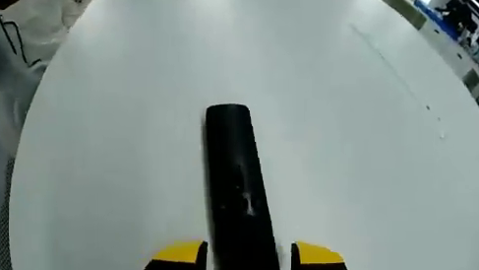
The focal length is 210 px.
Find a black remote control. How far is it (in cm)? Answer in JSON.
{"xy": [240, 195], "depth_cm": 13.4}
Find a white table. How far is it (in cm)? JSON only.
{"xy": [373, 136], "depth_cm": 20.1}
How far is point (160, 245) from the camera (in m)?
0.12
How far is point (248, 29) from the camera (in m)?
0.27
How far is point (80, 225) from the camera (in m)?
0.12
